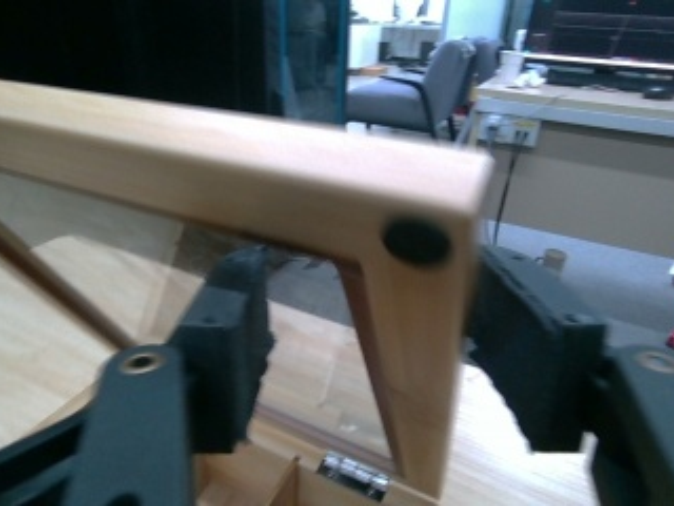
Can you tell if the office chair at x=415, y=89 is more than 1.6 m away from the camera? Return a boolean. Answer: True
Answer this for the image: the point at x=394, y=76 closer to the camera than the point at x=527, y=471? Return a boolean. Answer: False
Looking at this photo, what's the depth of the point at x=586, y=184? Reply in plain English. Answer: From the viewpoint of this photo, the point at x=586, y=184 is 1.4 m away.
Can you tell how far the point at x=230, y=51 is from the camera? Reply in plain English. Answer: The point at x=230, y=51 appears at a camera distance of 1.3 m.
